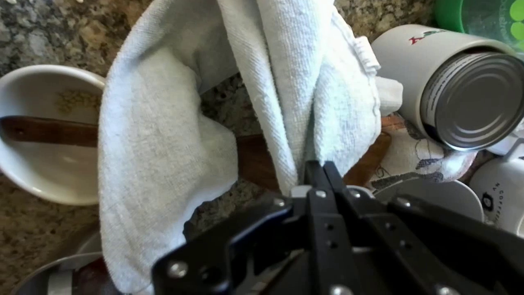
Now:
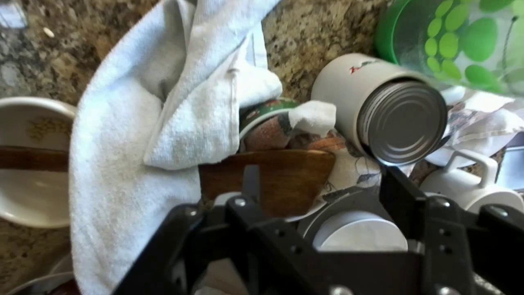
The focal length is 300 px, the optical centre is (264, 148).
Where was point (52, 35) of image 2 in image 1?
[81, 1]
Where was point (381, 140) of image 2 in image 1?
[449, 121]
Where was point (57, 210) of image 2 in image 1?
[85, 187]
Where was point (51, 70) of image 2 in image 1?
[80, 39]
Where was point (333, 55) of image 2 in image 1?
[385, 27]
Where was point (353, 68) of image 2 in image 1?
[414, 38]
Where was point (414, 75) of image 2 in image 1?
[492, 44]
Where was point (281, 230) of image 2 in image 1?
on the gripper
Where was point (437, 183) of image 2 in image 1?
[495, 173]
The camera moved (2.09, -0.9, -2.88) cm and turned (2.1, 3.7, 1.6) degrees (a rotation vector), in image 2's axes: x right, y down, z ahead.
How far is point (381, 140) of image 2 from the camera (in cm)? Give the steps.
Match in image 1: (449, 121)
Lens distortion: small
Corrected for the turn = (449, 121) rotated by (-2.1, -3.7, -1.6) degrees = (422, 128)
Disparity in x = 422 − 381 = 41 px
Pixels from centre = 422 − 264 = 158 px
Depth = (focal length × move right − pixels from centre × move ahead) ÷ disparity = (300 × 2.09 − 158 × (-2.88)) ÷ 41 = (627 − (-455.04)) ÷ 41 = 1082.04 ÷ 41 = 26.4 cm
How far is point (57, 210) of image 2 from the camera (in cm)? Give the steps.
Match in image 1: (85, 187)
Lens distortion: small
Corrected for the turn = (85, 187) rotated by (-2.1, -3.7, -1.6) degrees = (58, 206)
Disparity in y = 206 − 210 = -4 px, too small to triangulate
Estimated depth ≈ 30.3 cm
